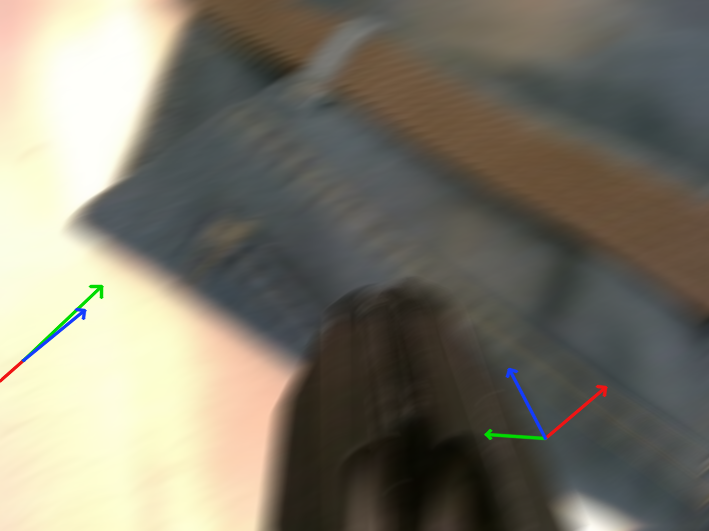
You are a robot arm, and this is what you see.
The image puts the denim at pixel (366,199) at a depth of 0.17 m.
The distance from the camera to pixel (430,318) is 0.07 m.
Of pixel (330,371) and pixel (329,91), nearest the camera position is pixel (330,371).
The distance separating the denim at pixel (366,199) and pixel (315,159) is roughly 0.03 m.
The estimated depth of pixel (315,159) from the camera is 0.17 m.
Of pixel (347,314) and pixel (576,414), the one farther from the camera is pixel (576,414).
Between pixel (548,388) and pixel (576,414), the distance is 0.01 m.
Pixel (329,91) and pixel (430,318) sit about 0.14 m from each other.
